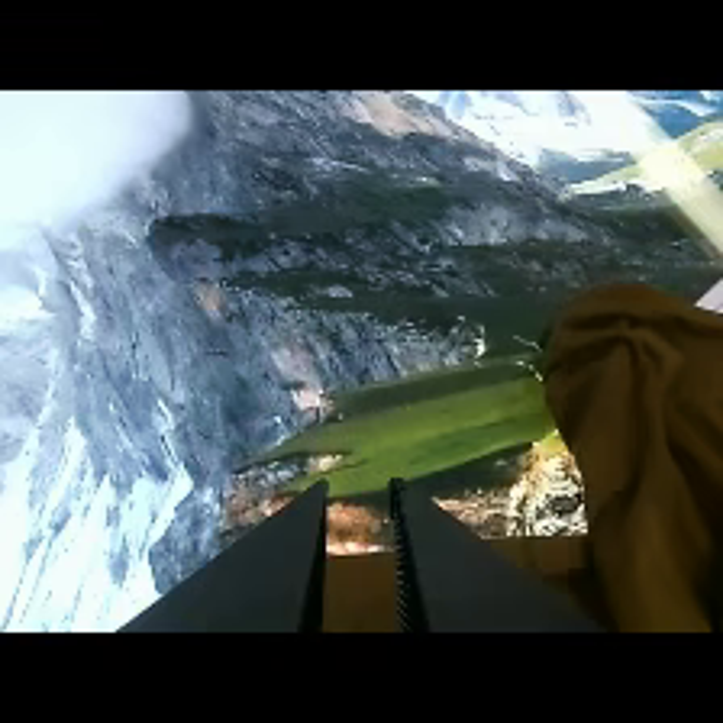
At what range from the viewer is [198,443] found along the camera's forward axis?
495mm

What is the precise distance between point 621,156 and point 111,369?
1.291 ft

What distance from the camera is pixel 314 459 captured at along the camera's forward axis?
49.0 cm

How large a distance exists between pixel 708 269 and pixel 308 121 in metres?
0.30

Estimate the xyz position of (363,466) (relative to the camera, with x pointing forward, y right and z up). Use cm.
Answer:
(48.6, 1.7, -5.8)

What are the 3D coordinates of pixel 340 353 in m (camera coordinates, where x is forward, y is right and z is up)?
(0.515, 0.003, 0.014)

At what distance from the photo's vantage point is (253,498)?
1.586 feet

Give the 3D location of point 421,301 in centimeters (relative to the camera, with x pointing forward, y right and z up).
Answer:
(52.6, 5.7, 4.9)

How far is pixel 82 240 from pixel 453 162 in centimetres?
26.8

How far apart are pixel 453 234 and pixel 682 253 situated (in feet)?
0.53

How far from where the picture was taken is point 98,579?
467mm

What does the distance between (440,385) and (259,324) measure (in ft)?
0.42

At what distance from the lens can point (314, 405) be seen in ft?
1.65

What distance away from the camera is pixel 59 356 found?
0.51m

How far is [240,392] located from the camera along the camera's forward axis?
1.664ft

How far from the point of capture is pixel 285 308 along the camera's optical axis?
526 millimetres

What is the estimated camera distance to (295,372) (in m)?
0.51

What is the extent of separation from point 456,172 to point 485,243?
60 mm
